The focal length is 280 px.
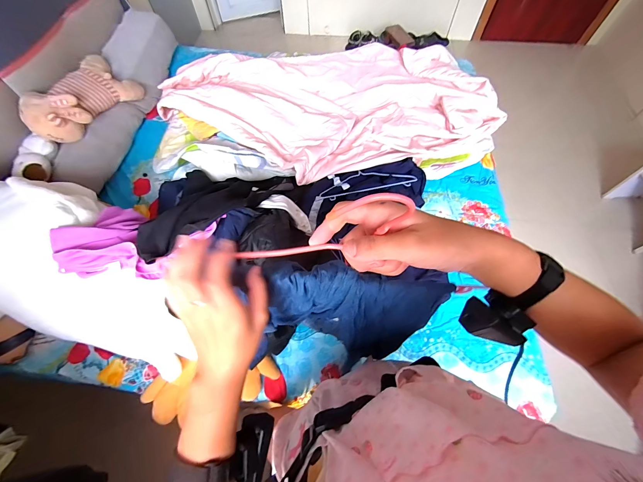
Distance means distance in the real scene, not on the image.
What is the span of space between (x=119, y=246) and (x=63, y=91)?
2.579ft

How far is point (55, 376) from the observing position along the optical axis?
91.6 cm

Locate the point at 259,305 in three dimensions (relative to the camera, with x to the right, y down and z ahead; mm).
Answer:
(-67, 71, 311)

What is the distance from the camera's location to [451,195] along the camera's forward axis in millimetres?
1217

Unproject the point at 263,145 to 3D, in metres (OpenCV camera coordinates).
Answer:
(-0.244, -0.406, 1.204)

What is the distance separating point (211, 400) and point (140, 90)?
1.61m

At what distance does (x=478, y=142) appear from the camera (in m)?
1.23

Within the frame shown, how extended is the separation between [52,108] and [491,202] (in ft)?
5.77

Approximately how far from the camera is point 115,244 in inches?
33.11

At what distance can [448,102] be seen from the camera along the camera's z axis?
1259 mm

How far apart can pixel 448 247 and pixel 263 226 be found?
64.4 cm

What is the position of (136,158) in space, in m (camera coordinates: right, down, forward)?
(-0.858, -0.382, 1.324)

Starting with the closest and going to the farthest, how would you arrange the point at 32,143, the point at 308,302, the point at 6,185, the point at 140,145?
the point at 308,302 < the point at 6,185 < the point at 32,143 < the point at 140,145

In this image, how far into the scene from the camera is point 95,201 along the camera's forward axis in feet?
2.98

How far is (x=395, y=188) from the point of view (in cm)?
113.2

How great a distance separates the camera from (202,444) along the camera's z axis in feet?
0.91

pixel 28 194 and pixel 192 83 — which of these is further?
pixel 192 83

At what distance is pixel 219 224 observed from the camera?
0.82 metres

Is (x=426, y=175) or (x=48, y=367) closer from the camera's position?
(x=48, y=367)

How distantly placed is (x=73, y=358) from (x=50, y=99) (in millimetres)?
947

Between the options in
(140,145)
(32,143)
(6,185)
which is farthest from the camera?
(140,145)

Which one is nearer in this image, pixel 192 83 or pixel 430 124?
pixel 430 124

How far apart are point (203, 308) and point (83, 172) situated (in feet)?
4.35
